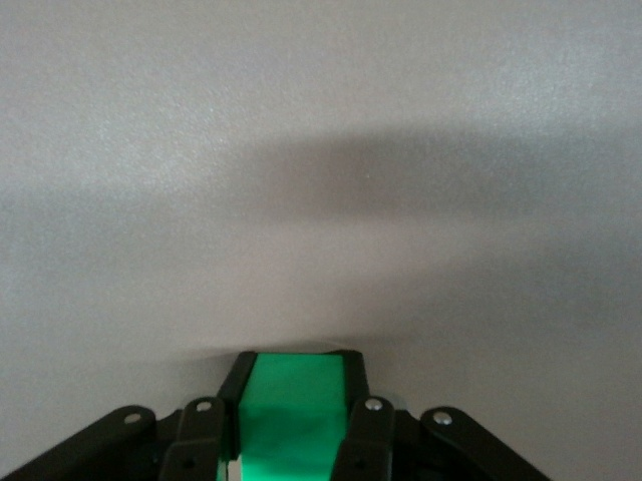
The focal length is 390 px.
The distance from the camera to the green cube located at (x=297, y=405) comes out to 12.2 cm.
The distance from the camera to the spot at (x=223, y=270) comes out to 14.9 cm.
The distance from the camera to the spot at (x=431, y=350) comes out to 15.3 cm.
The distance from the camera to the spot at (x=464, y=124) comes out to 14.0 cm.
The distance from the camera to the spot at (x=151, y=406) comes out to 15.7 cm.
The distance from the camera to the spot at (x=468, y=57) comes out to 13.7 cm.
